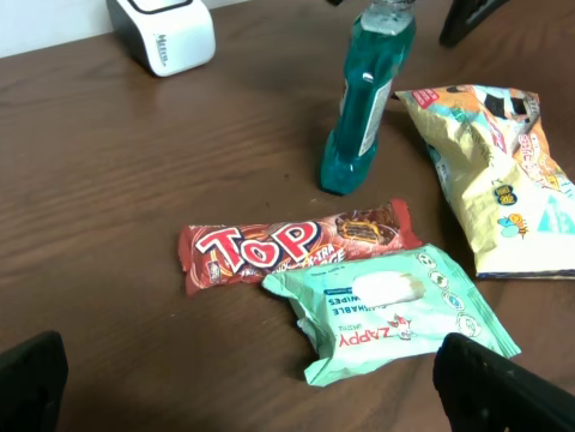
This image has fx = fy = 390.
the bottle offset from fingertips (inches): right: 3.3; up: 2.9; forward: 7.4
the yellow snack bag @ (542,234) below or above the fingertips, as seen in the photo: above
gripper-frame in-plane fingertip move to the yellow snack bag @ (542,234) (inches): right: 7.3; down: 1.8
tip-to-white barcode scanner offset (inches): left: 3.5; up: 2.8; forward: 15.3
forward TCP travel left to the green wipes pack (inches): 4.0
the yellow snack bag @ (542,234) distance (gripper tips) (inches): 9.4
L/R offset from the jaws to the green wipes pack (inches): right: 2.9
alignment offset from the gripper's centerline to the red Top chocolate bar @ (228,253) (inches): left: 0.5; down: 2.4
